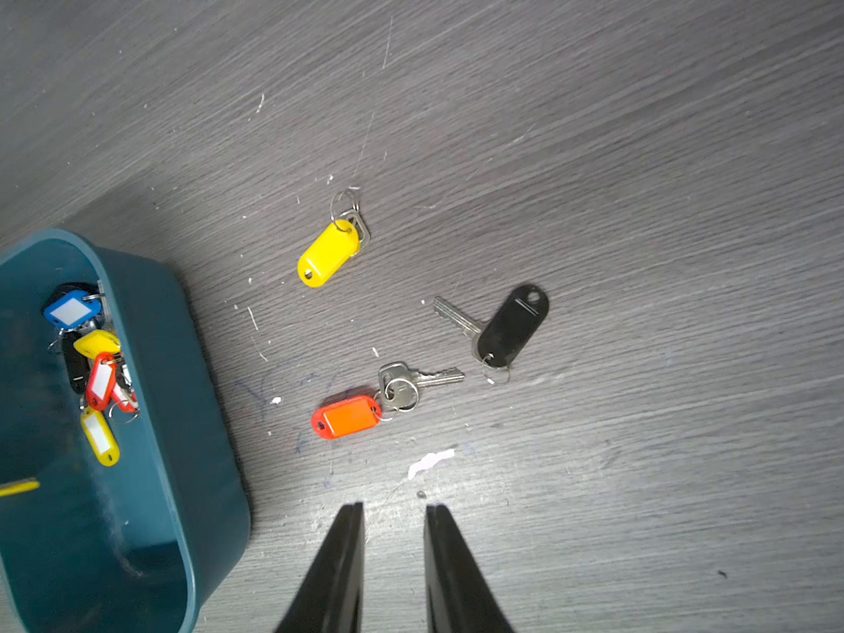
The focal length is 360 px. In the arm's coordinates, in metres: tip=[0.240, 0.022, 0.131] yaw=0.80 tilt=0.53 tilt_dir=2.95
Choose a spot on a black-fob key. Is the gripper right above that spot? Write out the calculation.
Black-fob key: pixel (508, 331)
Going straight down, the gripper lands at: (471, 403)
Error right in the picture ≈ 0.021 m
Error up in the picture ≈ 0.041 m
Picture right, in the arm's axes = (cos(yaw), sin(yaw)) = (cos(0.80), sin(0.80)) = (0.697, 0.717)
Picture up, in the arm's axes = (-sin(yaw), cos(yaw)) = (-0.717, 0.697)
Move = error right × picture right + error up × picture up = 0.021 × (0.697, 0.717) + 0.041 × (-0.717, 0.697) = (-0.015, 0.044) m
Goal = tip + move = (0.240, 0.022) + (-0.015, 0.044) = (0.225, 0.066) m
Distance to move = √((-0.015)² + 0.044²) = 0.046 m
Lined up (within 0.02 m)? 0.046 ≥ 0.02, so no
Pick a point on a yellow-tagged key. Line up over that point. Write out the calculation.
Yellow-tagged key: pixel (93, 423)
Going straight down, the gripper lands at: (471, 403)
Error right in the picture ≈ -0.300 m
Error up in the picture ≈ -0.036 m
Picture right, in the arm's axes = (cos(yaw), sin(yaw)) = (cos(0.80), sin(0.80)) = (0.697, 0.717)
Picture up, in the arm's axes = (-sin(yaw), cos(yaw)) = (-0.717, 0.697)
Move = error right × picture right + error up × picture up = -0.300 × (0.697, 0.717) + (-0.036) × (-0.717, 0.697) = (-0.183, -0.240) m
Goal = tip + move = (0.240, 0.022) + (-0.183, -0.240) = (0.057, -0.218) m
Distance to move = √((-0.183)² + (-0.240)²) = 0.302 m
Lined up to begin with (within 0.02 m)? 0.302 ≥ 0.02, so no
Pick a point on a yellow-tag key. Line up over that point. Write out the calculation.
Yellow-tag key: pixel (343, 238)
Going straight down, the gripper lands at: (471, 403)
Error right in the picture ≈ -0.079 m
Error up in the picture ≈ 0.093 m
Picture right, in the arm's axes = (cos(yaw), sin(yaw)) = (cos(0.80), sin(0.80)) = (0.697, 0.717)
Picture up, in the arm's axes = (-sin(yaw), cos(yaw)) = (-0.717, 0.697)
Move = error right × picture right + error up × picture up = -0.079 × (0.697, 0.717) + 0.093 × (-0.717, 0.697) = (-0.122, 0.008) m
Goal = tip + move = (0.240, 0.022) + (-0.122, 0.008) = (0.118, 0.030) m
Distance to move = √((-0.122)² + 0.008²) = 0.122 m
Lined up to begin with (within 0.02 m)? 0.122 ≥ 0.02, so no
